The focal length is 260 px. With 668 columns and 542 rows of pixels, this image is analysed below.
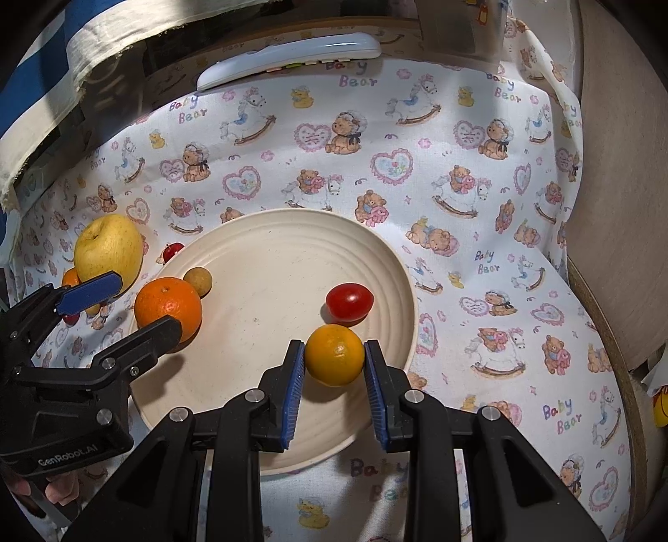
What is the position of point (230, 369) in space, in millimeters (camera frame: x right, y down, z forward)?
(-64, 54, 142)

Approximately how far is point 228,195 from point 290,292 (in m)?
0.115

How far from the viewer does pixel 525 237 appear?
0.221m

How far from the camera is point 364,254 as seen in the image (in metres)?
0.183

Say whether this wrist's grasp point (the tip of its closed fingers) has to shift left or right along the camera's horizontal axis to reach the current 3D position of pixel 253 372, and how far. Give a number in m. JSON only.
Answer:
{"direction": "left", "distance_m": 0.049}

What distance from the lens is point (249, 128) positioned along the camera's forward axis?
0.550ft

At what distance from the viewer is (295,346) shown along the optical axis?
0.367 feet

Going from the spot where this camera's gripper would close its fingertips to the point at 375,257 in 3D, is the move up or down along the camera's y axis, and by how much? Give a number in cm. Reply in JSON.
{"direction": "up", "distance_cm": 5.3}

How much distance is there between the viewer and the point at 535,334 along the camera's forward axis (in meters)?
0.146

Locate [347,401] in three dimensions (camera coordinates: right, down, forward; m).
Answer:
(0.007, 0.062, 0.122)

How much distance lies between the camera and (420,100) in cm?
15.5

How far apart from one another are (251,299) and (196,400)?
80 millimetres

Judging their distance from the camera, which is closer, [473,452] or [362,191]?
[473,452]

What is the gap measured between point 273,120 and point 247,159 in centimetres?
4.1

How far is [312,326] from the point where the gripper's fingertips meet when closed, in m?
0.034

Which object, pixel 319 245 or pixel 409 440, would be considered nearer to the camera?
pixel 409 440

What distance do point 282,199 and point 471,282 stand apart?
0.189 metres

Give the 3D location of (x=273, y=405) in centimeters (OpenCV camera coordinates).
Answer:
(-1.9, 4.0, 7.3)

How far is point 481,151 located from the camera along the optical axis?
0.170m

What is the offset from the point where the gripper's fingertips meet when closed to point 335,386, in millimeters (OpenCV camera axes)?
(0, 12, -18)

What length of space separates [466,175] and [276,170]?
162 mm

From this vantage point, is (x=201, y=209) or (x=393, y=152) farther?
(x=201, y=209)

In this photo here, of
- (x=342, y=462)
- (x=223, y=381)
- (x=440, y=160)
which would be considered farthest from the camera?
(x=440, y=160)

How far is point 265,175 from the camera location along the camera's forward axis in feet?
0.662

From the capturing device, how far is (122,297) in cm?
20.1

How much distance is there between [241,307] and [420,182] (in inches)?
6.87

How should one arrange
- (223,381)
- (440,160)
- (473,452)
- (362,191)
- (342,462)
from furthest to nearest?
(362,191)
(440,160)
(223,381)
(342,462)
(473,452)
